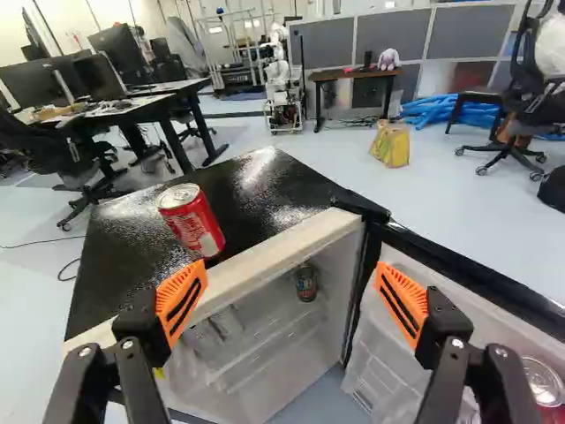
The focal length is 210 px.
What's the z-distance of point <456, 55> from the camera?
It's roughly 253.8 centimeters from the lens.
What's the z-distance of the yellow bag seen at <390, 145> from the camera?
It's roughly 193.4 centimeters from the lens.
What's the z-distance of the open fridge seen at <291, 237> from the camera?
It's roughly 33.4 centimeters from the lens.
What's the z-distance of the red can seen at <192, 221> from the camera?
It's roughly 26.7 centimeters from the lens.
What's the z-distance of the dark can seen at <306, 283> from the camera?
It's roughly 60.3 centimeters from the lens.
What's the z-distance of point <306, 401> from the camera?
It's roughly 79.2 centimeters from the lens.
